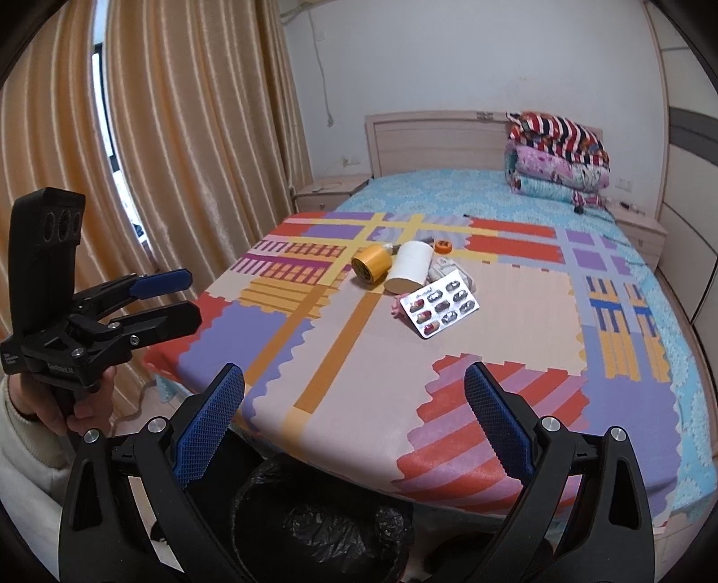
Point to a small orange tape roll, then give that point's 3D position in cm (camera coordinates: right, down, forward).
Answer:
(443, 247), at (14.1, -7.6, 43.9)

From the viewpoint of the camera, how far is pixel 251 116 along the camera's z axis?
4.943ft

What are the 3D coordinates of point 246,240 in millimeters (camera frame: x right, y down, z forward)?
(-742, -348, 1701)

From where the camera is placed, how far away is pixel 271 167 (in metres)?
1.783

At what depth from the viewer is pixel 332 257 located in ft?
1.628

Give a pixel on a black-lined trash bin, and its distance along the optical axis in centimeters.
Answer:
(314, 525), 35.7 centimeters

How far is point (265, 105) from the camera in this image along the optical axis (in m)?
1.535

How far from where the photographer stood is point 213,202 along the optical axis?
1404 millimetres

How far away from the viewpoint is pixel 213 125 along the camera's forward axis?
126.0 cm

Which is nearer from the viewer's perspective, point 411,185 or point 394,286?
point 394,286

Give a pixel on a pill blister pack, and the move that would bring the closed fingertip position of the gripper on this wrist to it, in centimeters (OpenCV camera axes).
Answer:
(440,305), offset (10.1, -2.1, 20.4)

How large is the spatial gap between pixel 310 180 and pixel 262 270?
1.992 metres

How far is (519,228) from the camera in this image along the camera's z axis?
46.6cm

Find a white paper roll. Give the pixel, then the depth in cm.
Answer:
(412, 266), 38.3 cm

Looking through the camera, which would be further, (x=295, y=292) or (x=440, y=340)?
(x=295, y=292)

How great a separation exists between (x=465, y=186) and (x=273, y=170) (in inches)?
52.08

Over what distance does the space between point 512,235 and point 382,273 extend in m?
0.272

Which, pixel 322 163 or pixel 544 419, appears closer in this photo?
pixel 544 419

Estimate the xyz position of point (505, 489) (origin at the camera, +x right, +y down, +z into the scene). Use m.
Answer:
(0.125, 0.167, 0.165)

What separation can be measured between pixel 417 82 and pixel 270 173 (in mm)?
1266

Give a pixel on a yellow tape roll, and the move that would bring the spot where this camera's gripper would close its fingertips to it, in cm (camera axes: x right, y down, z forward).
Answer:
[370,265], offset (1.6, -7.6, 25.8)

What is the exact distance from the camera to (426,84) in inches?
58.89
